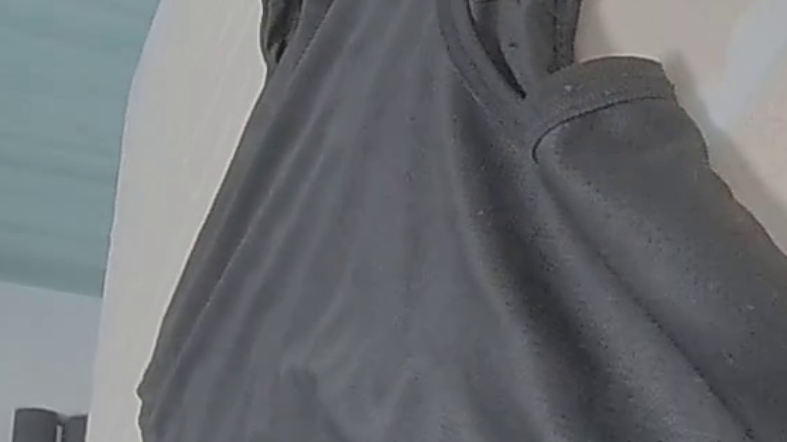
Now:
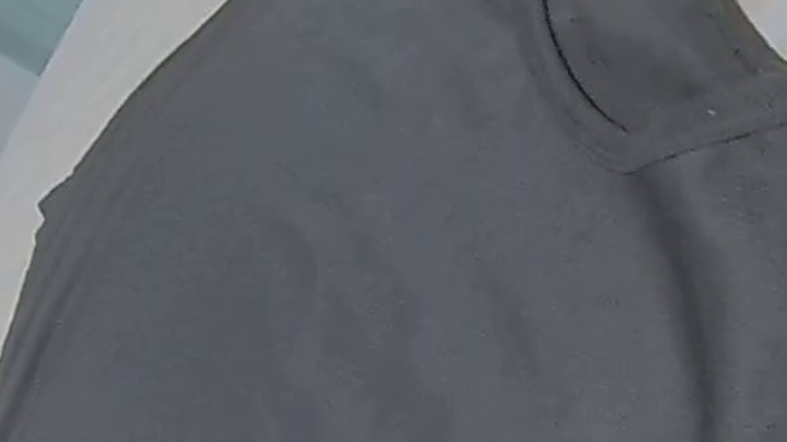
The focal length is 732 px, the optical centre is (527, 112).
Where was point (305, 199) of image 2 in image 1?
[352, 392]
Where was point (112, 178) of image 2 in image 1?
[182, 404]
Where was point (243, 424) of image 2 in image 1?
out of view
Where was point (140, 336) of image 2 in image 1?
out of view
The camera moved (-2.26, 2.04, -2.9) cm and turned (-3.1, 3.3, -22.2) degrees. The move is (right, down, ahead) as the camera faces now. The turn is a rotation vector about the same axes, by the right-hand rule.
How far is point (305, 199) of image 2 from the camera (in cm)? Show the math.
Match in image 1: (352, 392)
Lens distortion: too large to triangulate
Depth by eye ≈ 29.1 cm
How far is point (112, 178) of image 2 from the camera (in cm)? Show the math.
Match in image 1: (182, 404)
Lens distortion: too large to triangulate
Depth by eye ≈ 48.5 cm
